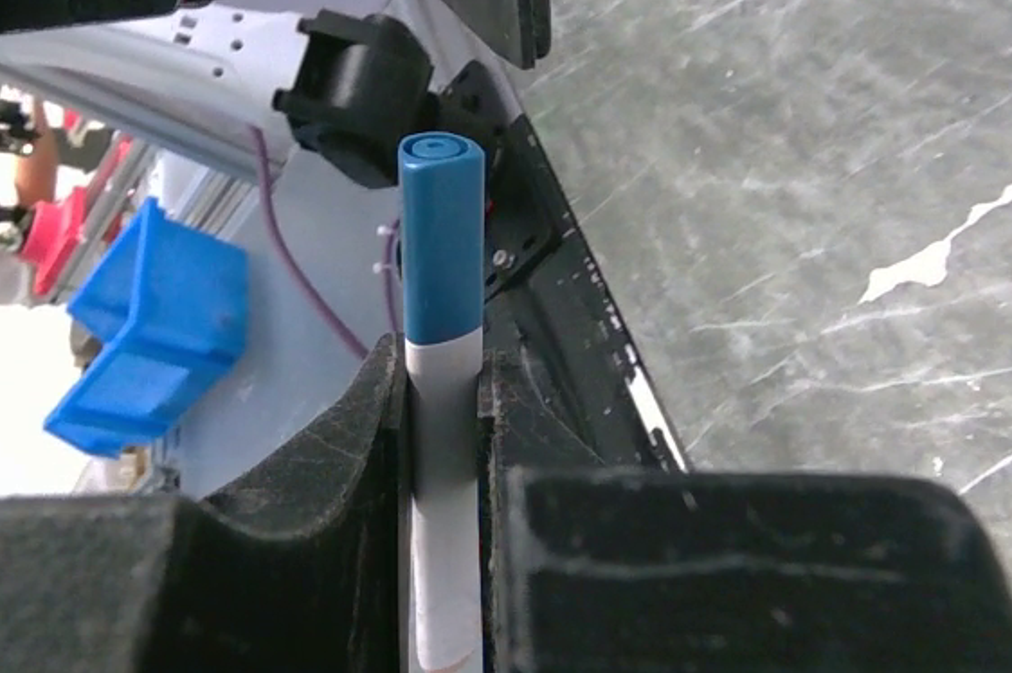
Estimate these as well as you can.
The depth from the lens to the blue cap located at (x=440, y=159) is 11 centimetres.
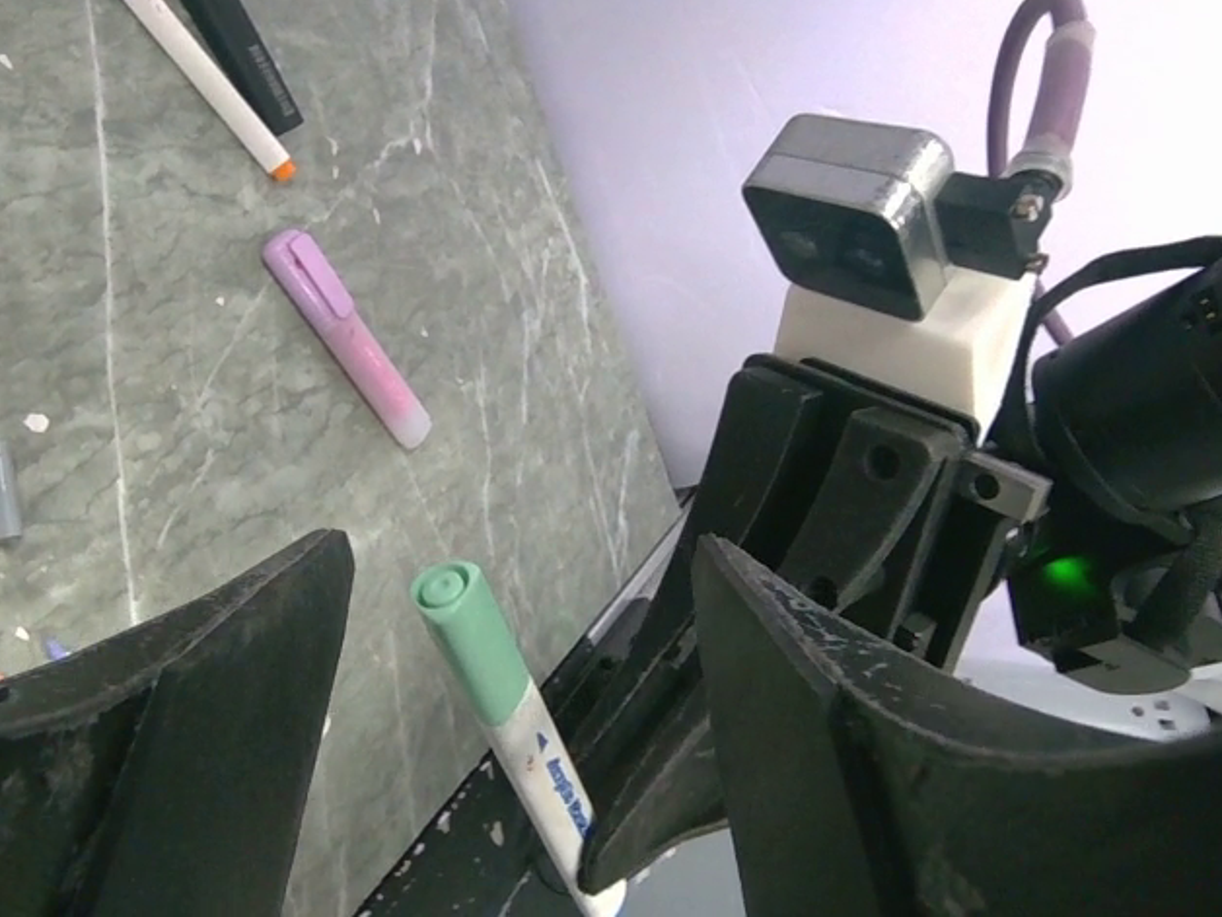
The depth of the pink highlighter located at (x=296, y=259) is 37 centimetres.
